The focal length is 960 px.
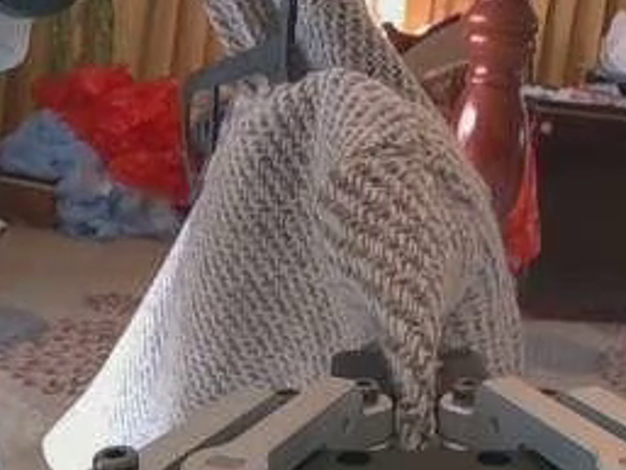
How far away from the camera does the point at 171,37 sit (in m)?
4.93

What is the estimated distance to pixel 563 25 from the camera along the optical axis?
5.17 metres

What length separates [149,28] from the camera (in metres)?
4.88

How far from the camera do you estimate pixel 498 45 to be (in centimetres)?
88.2

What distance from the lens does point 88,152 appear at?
4.03 metres

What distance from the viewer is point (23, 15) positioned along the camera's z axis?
1.511ft

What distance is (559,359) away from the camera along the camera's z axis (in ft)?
10.47

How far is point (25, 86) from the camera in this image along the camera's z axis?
185.81 inches

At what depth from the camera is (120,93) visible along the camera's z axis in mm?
4258
